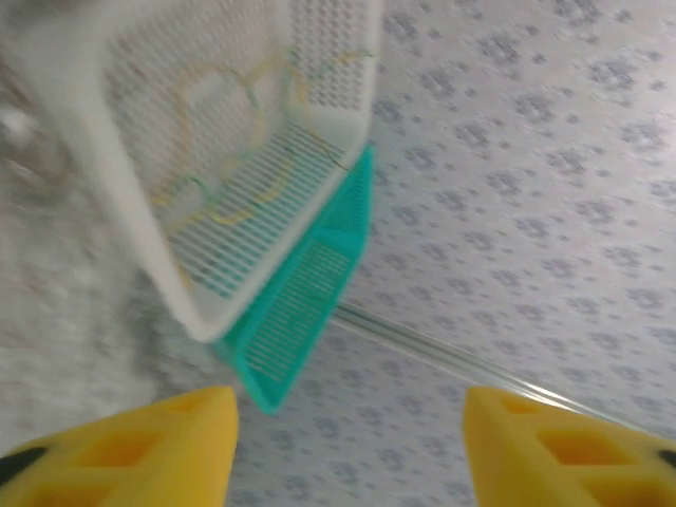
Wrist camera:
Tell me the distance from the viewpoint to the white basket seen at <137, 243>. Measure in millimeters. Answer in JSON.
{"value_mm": 232}
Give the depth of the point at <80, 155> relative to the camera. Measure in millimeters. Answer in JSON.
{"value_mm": 295}
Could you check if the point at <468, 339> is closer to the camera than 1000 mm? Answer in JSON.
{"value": true}
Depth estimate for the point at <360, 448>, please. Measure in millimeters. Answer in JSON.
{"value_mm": 764}
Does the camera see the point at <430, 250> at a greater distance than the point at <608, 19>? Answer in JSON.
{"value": true}
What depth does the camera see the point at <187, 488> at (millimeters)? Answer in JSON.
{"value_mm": 69}
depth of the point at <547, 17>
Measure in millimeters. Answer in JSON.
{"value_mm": 461}
